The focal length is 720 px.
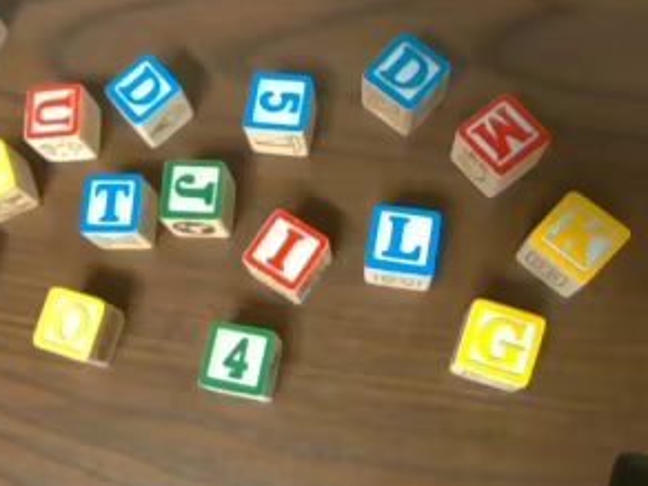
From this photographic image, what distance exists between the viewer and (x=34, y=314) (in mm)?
359

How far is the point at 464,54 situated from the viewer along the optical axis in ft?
1.26

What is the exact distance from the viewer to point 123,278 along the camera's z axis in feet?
1.19

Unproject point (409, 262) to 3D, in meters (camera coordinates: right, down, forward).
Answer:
(0.036, 0.009, 0.325)

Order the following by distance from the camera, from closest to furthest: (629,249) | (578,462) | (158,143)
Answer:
(578,462) < (629,249) < (158,143)

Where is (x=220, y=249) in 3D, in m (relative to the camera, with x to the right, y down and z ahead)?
(-0.053, 0.003, 0.363)

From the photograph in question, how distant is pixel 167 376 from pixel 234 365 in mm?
49

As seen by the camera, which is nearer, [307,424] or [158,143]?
[307,424]

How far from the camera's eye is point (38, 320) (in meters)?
0.36

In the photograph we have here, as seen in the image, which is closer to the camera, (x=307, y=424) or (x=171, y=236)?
(x=307, y=424)

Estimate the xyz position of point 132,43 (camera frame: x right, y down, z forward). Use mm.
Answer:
(-109, -113, 400)

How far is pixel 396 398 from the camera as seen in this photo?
1.111 feet

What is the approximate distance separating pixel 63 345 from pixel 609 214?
26.2cm

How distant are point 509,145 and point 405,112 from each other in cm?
4.9

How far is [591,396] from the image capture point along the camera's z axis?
1.099 feet

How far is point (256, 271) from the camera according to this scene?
0.34 m

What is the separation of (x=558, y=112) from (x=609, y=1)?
0.07m

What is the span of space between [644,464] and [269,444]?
0.851ft

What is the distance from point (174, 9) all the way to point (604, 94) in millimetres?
229

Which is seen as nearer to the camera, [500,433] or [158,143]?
[500,433]

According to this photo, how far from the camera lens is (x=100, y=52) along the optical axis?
1.312 ft

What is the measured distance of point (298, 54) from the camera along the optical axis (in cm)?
39.1

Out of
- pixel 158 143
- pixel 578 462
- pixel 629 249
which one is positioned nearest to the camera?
pixel 578 462
